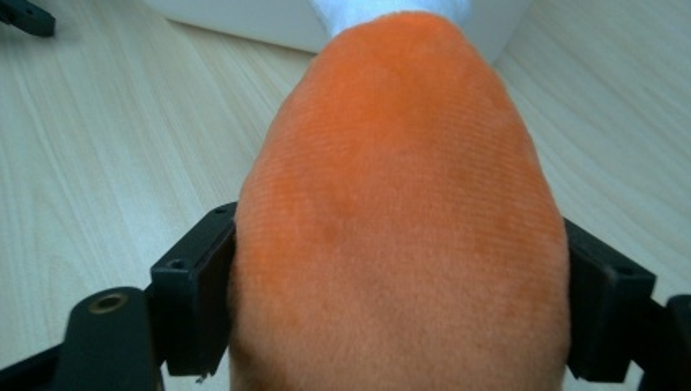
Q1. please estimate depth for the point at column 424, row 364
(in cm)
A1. Approximately 5.8 centimeters.

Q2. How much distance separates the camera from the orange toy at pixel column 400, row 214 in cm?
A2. Roughly 6.3 centimeters from the viewpoint.

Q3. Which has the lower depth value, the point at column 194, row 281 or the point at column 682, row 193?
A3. The point at column 194, row 281 is closer to the camera.

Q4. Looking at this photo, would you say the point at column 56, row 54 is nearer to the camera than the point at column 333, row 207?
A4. No

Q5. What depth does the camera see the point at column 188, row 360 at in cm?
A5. It's 6.8 centimeters away.

